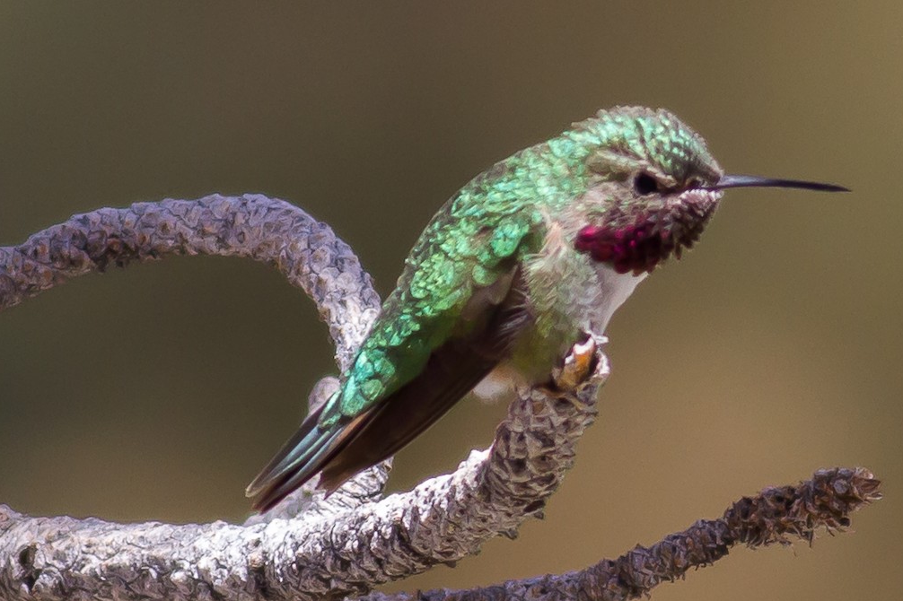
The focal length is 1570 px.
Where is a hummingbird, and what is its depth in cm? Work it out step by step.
Location: (513, 283)
Edge pixels: (250, 494), (694, 133)
Span in the image = √((694 − 250)² + (494 − 133)²) = 572 px
Actual span ≈ 7.3 cm
Depth = focal length × actual span ÷ span in the image = 1570 × 7.3 ÷ 572 = 20.0 cm
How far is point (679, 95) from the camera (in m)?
0.27
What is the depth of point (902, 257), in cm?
26.7
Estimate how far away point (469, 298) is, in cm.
19.6
